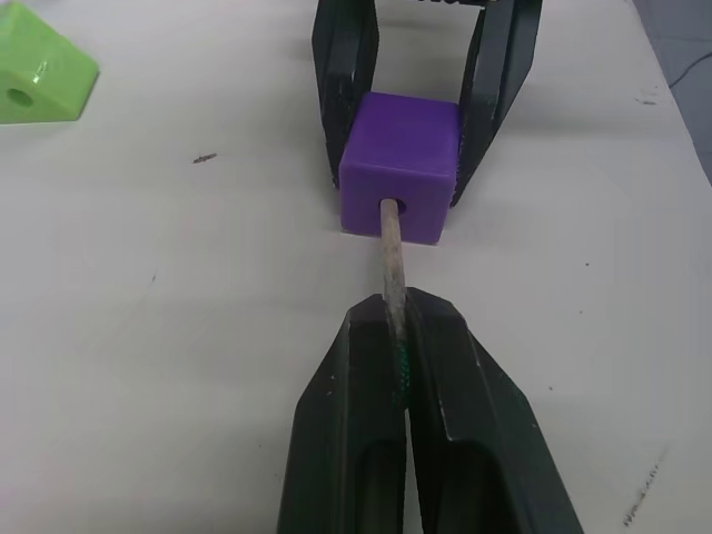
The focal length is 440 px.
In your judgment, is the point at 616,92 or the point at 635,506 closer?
the point at 635,506

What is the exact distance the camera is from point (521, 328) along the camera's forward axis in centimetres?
11.3

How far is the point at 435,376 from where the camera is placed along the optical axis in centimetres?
6.6

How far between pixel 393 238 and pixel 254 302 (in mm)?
42

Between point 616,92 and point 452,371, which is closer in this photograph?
point 452,371

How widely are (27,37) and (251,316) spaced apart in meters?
0.130

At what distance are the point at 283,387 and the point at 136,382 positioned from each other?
0.038 m

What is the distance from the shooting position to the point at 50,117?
16.1 centimetres

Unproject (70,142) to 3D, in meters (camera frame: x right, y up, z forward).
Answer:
(-0.104, 0.044, 0.156)

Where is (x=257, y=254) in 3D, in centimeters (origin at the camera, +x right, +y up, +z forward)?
(-2.9, 0.3, 12.7)

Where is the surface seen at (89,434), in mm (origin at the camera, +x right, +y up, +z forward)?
(-64, -41, 103)

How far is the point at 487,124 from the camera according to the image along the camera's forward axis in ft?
0.367

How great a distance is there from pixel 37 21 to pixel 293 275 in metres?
0.133

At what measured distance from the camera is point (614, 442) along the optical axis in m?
0.099

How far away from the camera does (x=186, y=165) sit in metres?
0.147

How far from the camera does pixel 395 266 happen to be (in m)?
0.100

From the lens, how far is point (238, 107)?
0.160 meters

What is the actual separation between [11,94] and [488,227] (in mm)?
169

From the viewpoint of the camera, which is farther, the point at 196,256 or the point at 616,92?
the point at 616,92

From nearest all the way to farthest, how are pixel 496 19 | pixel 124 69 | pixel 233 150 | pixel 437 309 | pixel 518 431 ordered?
pixel 518 431
pixel 437 309
pixel 496 19
pixel 233 150
pixel 124 69

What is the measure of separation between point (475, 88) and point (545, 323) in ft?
0.207

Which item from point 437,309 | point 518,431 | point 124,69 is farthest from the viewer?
point 124,69

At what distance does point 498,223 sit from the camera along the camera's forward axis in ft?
0.427
